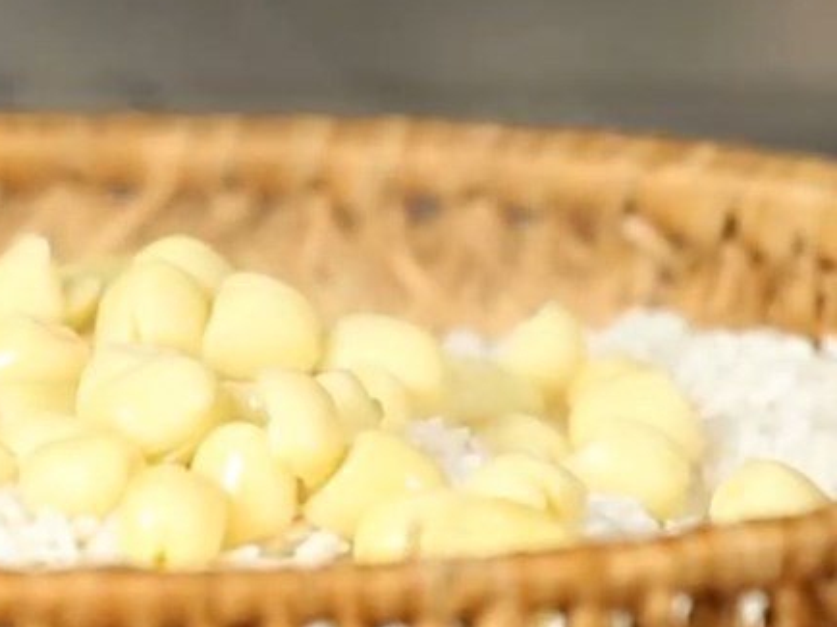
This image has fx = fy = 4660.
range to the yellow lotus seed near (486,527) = 48.9 centimeters.
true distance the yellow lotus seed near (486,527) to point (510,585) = 4.5 centimeters.
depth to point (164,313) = 58.4 centimeters.
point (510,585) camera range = 44.4 centimeters.
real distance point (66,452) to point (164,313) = 7.0 centimeters.
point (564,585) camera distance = 44.6 centimeters.
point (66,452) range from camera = 51.7 centimeters.
